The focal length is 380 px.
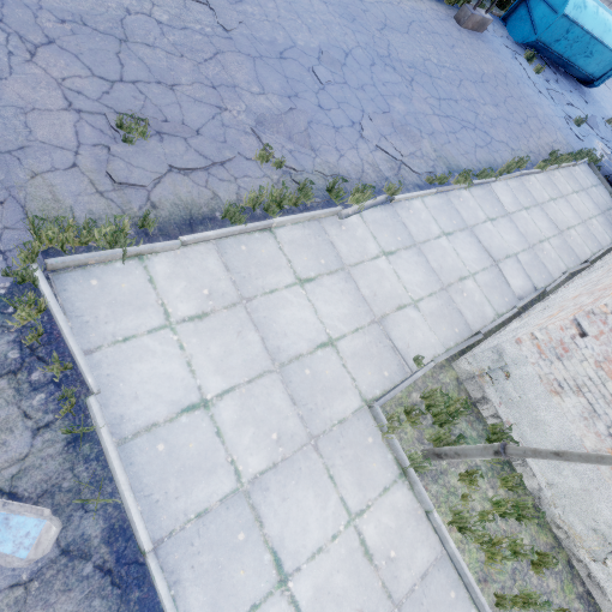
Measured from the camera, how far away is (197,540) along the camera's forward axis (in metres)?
3.88

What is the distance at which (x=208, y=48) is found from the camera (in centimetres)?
711

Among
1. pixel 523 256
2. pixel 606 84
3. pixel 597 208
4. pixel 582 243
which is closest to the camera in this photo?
pixel 523 256

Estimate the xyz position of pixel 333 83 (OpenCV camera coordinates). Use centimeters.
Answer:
(63, -517, 864)

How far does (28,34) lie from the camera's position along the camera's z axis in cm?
538

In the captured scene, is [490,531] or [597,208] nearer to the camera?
[490,531]

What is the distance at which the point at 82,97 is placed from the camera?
5358mm

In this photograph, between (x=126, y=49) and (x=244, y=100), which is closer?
(x=126, y=49)

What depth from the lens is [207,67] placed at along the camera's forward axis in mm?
6860

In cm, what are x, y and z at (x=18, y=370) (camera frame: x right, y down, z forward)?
(-279, 61, 376)

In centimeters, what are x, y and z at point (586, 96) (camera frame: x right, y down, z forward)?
(1465, -1099, 1956)

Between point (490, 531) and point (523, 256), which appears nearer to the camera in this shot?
point (490, 531)

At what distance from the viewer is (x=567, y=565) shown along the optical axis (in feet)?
19.3

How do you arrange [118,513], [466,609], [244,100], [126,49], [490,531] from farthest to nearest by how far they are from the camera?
[244,100] → [126,49] → [490,531] → [466,609] → [118,513]

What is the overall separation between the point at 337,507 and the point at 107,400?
2871 mm

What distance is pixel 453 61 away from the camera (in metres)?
12.8

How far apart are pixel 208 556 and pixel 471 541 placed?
354 centimetres

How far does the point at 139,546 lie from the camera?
360cm

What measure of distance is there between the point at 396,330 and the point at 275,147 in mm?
3885

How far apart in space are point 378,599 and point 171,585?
2.31m

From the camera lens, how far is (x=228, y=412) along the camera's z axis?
452cm

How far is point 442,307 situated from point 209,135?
5.06 meters

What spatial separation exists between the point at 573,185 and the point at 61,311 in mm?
15291
